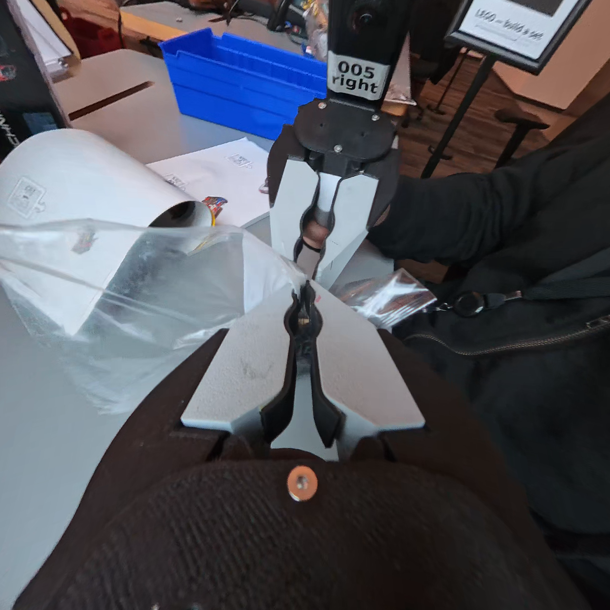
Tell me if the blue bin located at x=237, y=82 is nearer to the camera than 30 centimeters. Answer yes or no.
No
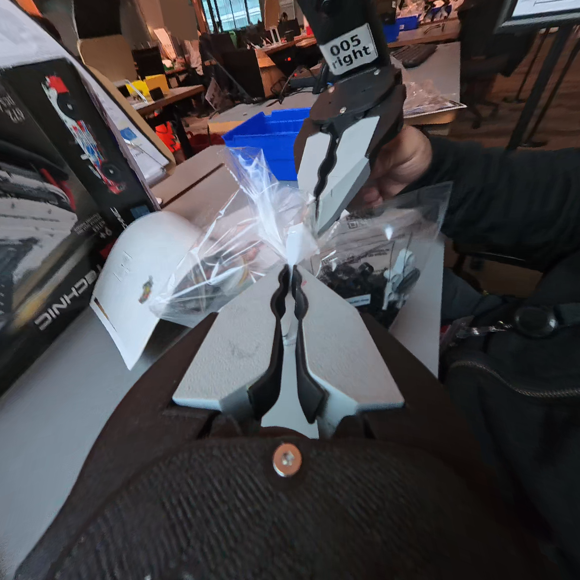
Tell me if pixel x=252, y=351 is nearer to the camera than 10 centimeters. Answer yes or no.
Yes
